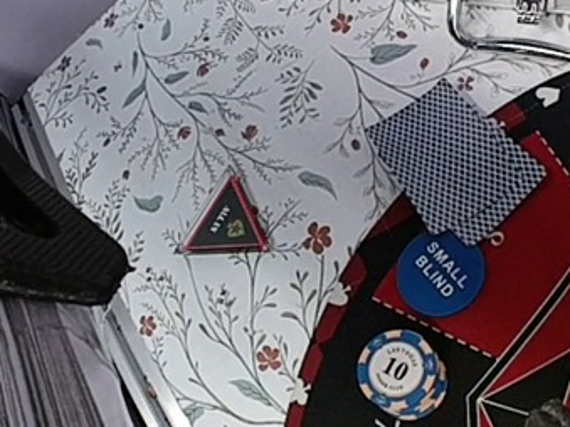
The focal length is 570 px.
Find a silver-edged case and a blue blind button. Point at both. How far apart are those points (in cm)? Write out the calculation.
Silver-edged case: pixel (533, 7), depth ≈ 32.2 cm
Blue blind button: pixel (439, 273), depth ≈ 29.3 cm
Difference across the image ≈ 16.9 cm
Depth difference = 32.2 − 29.3 = 2.9 cm
Straight-line distance = √(difference across the image² + depth difference²) = √(16.9² + 2.9²) = 17.1 cm
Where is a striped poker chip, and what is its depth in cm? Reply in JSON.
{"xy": [401, 372], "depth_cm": 26.2}
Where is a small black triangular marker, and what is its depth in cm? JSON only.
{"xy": [227, 219], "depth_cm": 36.7}
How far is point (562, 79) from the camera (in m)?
0.316
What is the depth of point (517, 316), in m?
0.269
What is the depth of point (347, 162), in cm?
35.6
